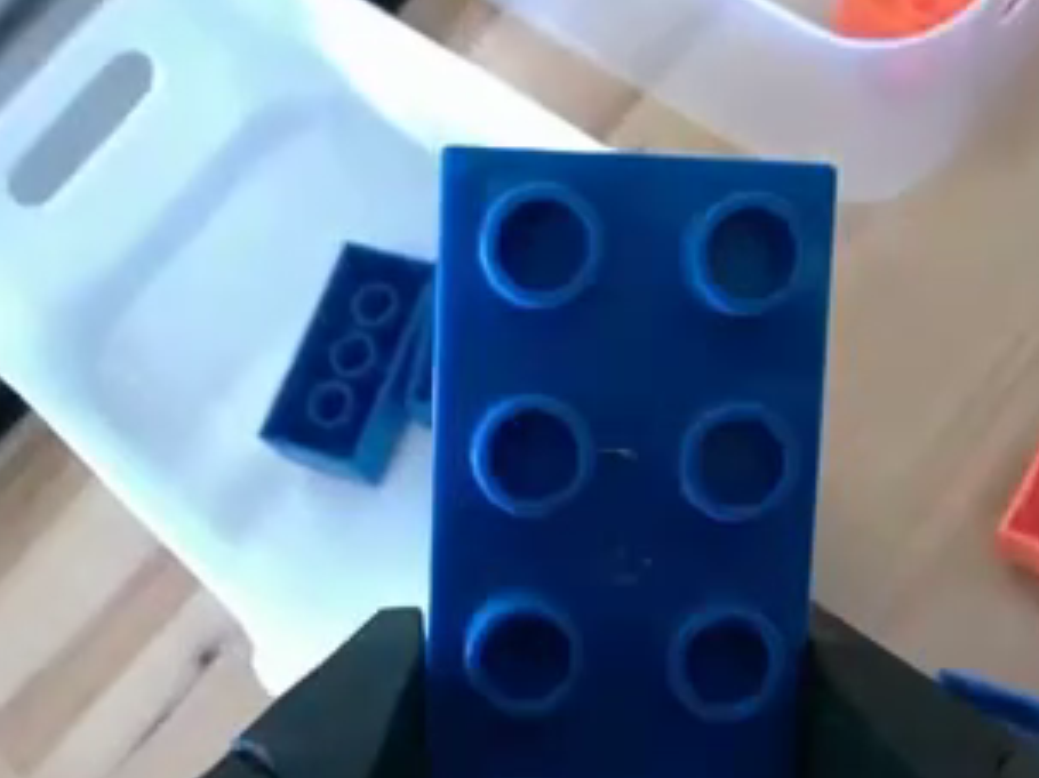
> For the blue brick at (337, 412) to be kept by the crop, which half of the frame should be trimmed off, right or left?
right
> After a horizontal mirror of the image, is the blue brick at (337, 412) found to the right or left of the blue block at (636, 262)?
right
